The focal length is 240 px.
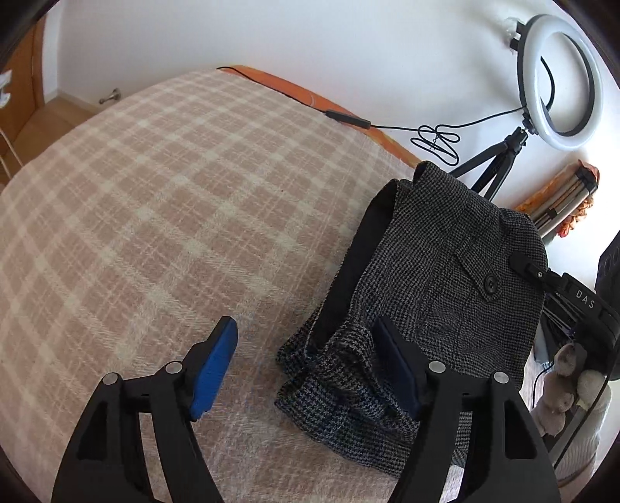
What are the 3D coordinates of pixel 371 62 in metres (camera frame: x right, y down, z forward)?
(0.107, -0.318, 0.282)

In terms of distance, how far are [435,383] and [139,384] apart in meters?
0.101

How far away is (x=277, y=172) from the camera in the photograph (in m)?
0.198

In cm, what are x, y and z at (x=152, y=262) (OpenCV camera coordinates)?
(-9.1, 0.3, 12.0)

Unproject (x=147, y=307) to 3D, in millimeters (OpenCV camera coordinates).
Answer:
(-87, 27, 108)

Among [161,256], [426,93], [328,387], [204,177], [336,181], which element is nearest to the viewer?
[328,387]

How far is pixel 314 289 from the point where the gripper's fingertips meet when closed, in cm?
3.0

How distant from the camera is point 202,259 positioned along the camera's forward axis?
5.34 inches

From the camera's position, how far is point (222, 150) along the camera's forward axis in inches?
7.39

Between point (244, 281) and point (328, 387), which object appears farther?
point (244, 281)

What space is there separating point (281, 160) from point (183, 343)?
0.174 meters

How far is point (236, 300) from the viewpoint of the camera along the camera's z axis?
0.132 m

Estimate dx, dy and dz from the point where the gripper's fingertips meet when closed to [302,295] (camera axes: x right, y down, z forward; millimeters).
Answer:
(-2, -10, 20)

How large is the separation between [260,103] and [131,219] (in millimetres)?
223

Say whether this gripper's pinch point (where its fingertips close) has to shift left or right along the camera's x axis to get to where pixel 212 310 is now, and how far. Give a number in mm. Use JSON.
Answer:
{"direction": "left", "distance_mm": 52}

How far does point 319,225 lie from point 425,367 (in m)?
0.136

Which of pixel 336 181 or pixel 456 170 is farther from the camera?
pixel 456 170

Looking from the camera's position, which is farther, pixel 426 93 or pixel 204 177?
pixel 426 93

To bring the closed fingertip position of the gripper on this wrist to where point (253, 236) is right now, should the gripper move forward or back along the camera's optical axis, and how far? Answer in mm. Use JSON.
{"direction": "forward", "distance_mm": 27}

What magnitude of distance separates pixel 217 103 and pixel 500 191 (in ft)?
1.670

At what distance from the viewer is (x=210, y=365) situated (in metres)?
0.077

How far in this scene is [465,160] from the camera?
342 millimetres

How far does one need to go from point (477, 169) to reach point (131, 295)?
50.7 centimetres

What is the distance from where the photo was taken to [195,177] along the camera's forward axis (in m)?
0.162

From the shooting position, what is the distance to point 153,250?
4.89 inches

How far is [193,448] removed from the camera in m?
0.039

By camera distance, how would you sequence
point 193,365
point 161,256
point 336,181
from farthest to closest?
point 336,181 → point 161,256 → point 193,365
